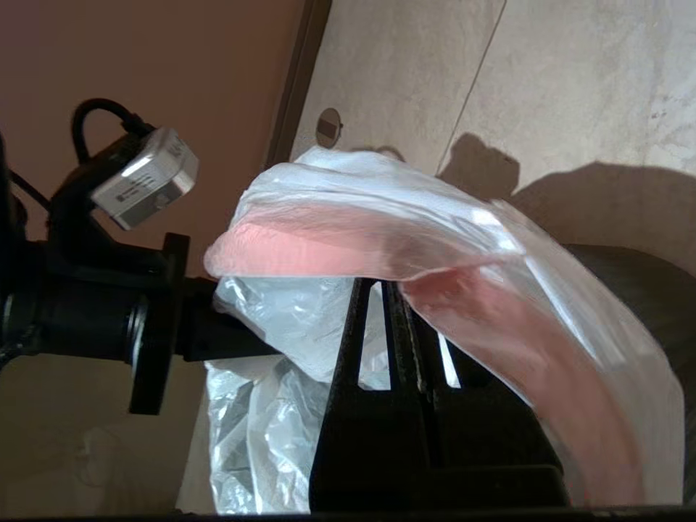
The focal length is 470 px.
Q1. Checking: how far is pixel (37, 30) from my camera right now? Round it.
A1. Looks like 56 cm.

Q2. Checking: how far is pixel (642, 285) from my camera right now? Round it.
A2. Looks like 30 cm.

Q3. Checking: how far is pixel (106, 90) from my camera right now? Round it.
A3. Looks like 62 cm.

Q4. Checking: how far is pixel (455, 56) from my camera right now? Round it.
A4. Looks like 46 cm.

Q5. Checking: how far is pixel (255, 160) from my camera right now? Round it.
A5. Looks like 77 cm.

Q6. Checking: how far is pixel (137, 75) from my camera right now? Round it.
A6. Looks like 63 cm.

